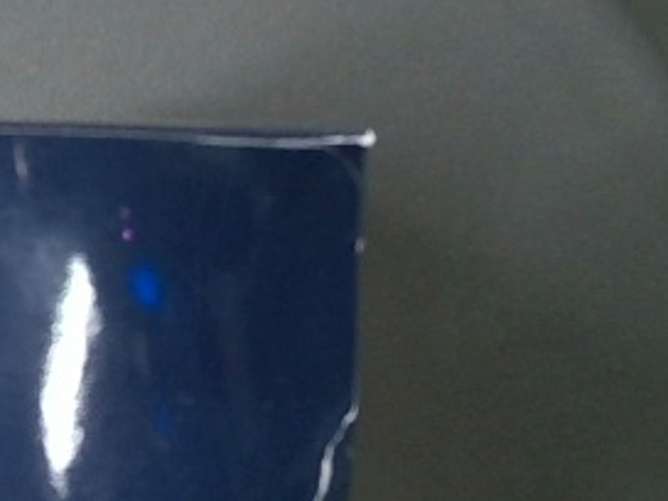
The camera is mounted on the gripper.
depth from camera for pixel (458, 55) 203 mm
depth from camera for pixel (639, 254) 214 mm
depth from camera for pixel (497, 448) 213 mm
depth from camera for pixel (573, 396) 215 mm
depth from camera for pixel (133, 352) 93 mm
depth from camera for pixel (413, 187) 204 mm
